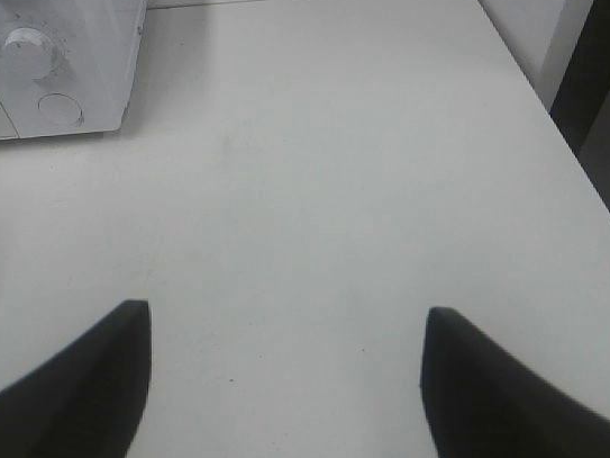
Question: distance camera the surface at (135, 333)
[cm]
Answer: 11.0cm.

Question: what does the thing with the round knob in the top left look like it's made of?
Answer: It looks like painted metal or hard plastic.

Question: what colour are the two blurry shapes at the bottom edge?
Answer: dark grey or black

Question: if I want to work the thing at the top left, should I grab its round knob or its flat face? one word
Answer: knob

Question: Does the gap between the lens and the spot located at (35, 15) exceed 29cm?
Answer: Yes.

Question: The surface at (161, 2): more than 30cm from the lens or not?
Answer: Yes.

